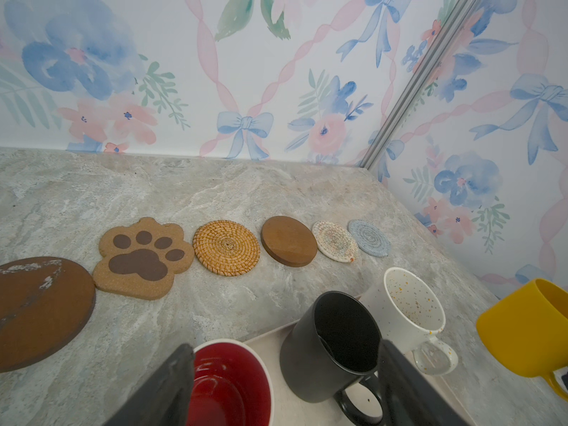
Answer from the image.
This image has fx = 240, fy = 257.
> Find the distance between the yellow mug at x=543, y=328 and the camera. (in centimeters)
Roughly 26.4 cm from the viewpoint.
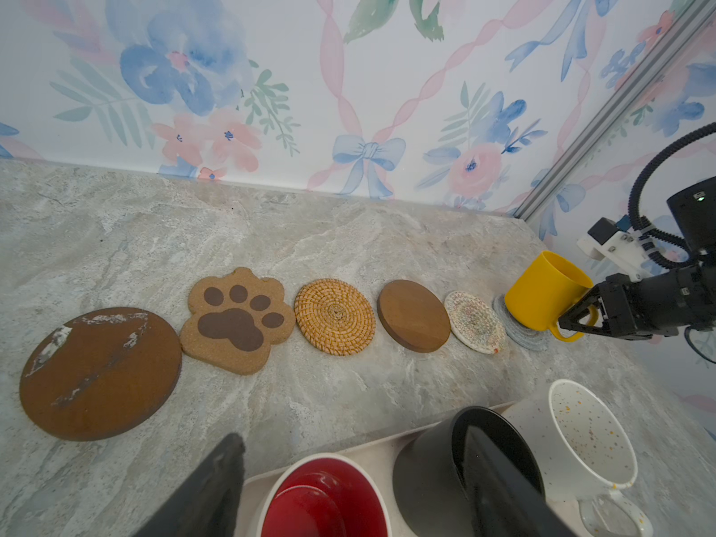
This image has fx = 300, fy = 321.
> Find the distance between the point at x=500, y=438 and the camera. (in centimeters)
Roughly 25.6 cm from the viewpoint.
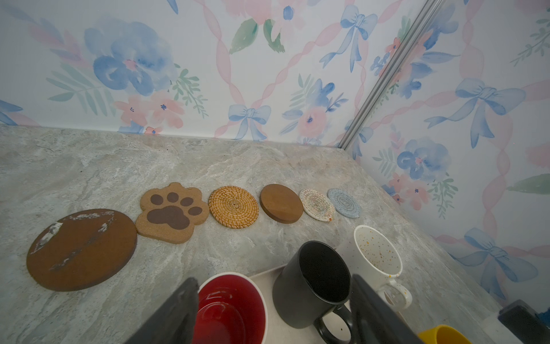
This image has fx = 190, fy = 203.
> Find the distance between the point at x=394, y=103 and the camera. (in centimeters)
Roughly 73.9 cm from the viewpoint.
